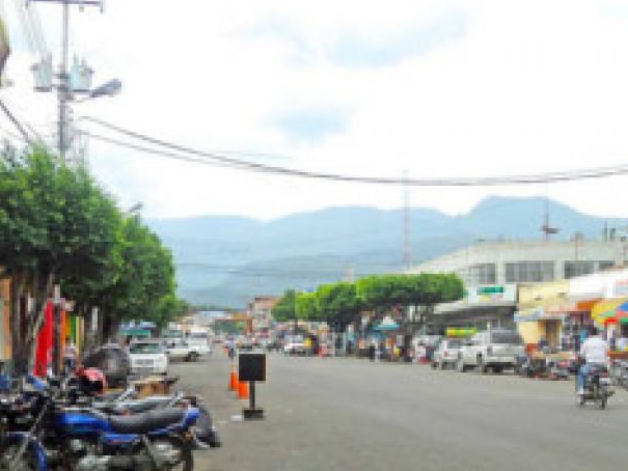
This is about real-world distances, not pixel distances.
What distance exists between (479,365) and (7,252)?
2572 centimetres

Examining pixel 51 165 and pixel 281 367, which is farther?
pixel 281 367

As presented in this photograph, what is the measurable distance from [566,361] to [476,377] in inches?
149

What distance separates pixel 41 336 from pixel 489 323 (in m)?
42.8

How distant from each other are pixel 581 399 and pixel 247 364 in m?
6.92

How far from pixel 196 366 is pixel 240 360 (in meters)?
36.0

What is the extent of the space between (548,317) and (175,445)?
48.5 metres

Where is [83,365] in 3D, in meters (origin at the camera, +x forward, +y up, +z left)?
(17.11, -2.05, 3.62)

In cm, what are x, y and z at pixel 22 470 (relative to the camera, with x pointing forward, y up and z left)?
(1038, -224, 278)

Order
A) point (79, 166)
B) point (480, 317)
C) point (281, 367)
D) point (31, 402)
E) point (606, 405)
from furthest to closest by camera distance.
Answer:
point (480, 317) > point (281, 367) > point (79, 166) > point (606, 405) > point (31, 402)

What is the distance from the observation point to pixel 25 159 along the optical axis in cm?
2515

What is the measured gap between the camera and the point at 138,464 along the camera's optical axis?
10.5 meters

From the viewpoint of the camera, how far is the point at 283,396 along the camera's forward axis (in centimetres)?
2700

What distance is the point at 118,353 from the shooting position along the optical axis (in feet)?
57.6

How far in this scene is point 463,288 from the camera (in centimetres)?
7728

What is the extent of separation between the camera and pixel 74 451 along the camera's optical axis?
10715 mm

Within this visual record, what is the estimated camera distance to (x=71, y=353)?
107 ft

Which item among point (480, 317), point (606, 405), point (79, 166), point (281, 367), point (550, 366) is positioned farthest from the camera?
point (480, 317)

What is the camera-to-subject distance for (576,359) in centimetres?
3755

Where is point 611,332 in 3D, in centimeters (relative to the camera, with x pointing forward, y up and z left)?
(4635, -416, -1278)

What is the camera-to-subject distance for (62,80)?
3391 cm

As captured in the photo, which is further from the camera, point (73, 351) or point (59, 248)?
point (73, 351)

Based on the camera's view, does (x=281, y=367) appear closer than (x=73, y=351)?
No
